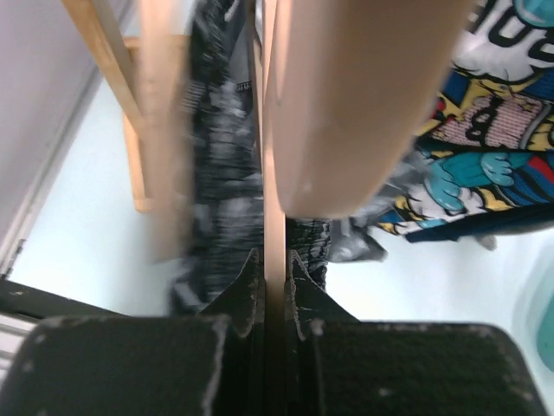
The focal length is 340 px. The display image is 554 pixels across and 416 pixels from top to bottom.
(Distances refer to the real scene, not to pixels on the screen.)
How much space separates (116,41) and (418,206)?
0.382 meters

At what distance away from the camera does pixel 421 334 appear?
0.035 meters

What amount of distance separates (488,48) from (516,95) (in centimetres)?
4.7

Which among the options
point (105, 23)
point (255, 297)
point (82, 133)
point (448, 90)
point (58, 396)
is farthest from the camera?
point (82, 133)

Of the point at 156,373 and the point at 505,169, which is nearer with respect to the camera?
the point at 156,373

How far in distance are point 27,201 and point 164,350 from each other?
1.754ft

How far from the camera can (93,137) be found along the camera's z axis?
0.473 m

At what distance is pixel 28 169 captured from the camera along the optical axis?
1.482 ft

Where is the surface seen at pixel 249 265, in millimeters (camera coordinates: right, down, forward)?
(-10, 20, 116)

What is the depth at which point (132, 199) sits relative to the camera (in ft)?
1.555

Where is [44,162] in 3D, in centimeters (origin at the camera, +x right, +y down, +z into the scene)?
(-32.1, -6.0, 46.1)

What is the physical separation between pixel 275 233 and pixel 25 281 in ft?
1.534

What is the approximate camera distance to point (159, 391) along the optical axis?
0.031 metres

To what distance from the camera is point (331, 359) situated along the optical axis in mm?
33

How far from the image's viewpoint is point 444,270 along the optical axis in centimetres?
56.2

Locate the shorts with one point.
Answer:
[221,165]

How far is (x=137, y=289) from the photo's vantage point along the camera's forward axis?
463 mm

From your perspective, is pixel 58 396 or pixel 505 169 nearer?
pixel 58 396
